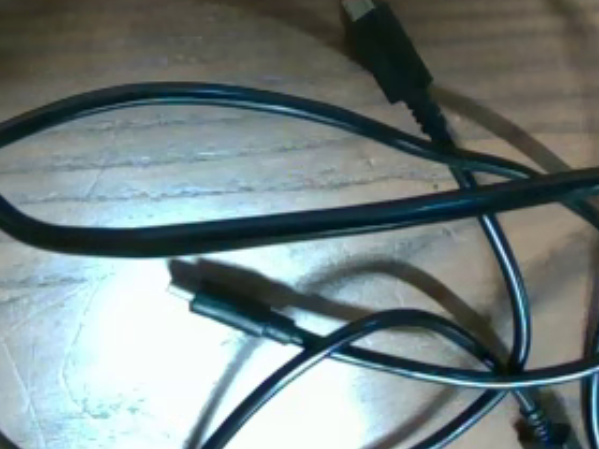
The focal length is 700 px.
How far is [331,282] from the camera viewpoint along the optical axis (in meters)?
0.177

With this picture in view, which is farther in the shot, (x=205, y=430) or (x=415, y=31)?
(x=205, y=430)

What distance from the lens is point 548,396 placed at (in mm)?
198

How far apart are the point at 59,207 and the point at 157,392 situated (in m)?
0.053

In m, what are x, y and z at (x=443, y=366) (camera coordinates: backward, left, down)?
(-0.184, -0.038, 0.037)

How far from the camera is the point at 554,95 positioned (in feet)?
0.566

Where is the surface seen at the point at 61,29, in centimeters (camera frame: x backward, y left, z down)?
(-14.9, 5.2, -4.2)

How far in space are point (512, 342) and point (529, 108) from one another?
0.064 meters

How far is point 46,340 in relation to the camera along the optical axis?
0.556 ft

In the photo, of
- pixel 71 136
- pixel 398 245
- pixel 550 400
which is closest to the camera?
pixel 71 136

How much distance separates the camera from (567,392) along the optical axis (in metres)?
0.199

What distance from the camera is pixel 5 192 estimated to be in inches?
6.21

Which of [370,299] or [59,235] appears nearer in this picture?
[59,235]

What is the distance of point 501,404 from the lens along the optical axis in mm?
197

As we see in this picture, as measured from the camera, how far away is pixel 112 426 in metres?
0.179

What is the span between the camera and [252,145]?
6.44 inches

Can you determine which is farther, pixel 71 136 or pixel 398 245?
pixel 398 245

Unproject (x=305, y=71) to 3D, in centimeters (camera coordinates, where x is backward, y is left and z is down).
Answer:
(-16.1, -0.2, -3.6)

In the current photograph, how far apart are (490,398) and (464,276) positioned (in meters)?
0.035

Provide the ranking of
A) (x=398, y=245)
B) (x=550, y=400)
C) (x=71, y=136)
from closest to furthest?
1. (x=71, y=136)
2. (x=398, y=245)
3. (x=550, y=400)

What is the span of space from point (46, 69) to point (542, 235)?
0.129 m

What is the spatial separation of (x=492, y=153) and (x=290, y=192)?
5.2 centimetres

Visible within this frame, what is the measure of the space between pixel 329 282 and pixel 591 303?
7.5cm
